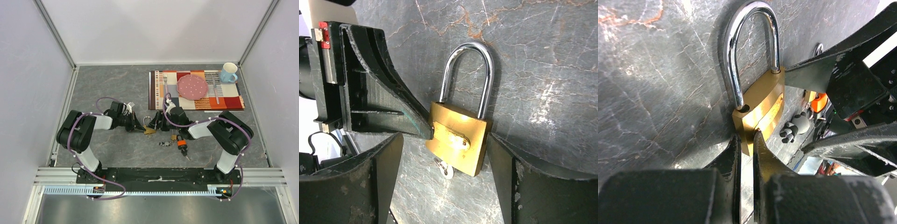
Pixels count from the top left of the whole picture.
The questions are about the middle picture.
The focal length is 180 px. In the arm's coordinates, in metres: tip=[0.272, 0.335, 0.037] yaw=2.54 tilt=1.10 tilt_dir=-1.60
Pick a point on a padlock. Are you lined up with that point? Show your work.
Padlock: pixel (458, 140)
Spot straight below the gripper: (456, 135)
Gap right in the picture ≈ 0.001 m
Gap up in the picture ≈ -0.004 m
Picture right, in the arm's axes = (cos(yaw), sin(yaw)) = (cos(2.54), sin(2.54)) = (-0.824, 0.566)
Picture up, in the arm's axes = (-sin(yaw), cos(yaw)) = (-0.566, -0.824)
Move = gap right * picture right + gap up * picture up = 0.001 * (-0.824, 0.566) + (-0.004) * (-0.566, -0.824) = (0.001, 0.004) m
Target = tip + move = (0.272, 0.335) + (0.001, 0.004) = (0.273, 0.339) m
Length of the move = sqrt(0.001^2 + 0.004^2) = 0.004 m
Lined up (within 0.02 m)? 0.004 < 0.02, so yes
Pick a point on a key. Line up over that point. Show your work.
Key: pixel (441, 168)
Spot straight below the gripper: (456, 135)
Gap right in the picture ≈ -0.036 m
Gap up in the picture ≈ -0.041 m
Picture right, in the arm's axes = (cos(yaw), sin(yaw)) = (cos(2.54), sin(2.54)) = (-0.824, 0.566)
Picture up, in the arm's axes = (-sin(yaw), cos(yaw)) = (-0.566, -0.824)
Move = gap right * picture right + gap up * picture up = -0.036 * (-0.824, 0.566) + (-0.041) * (-0.566, -0.824) = (0.053, 0.013) m
Target = tip + move = (0.272, 0.335) + (0.053, 0.013) = (0.325, 0.348) m
Length of the move = sqrt(0.053^2 + 0.013^2) = 0.055 m
Lined up before moving (within 0.02 m)? 0.055 >= 0.02, so no
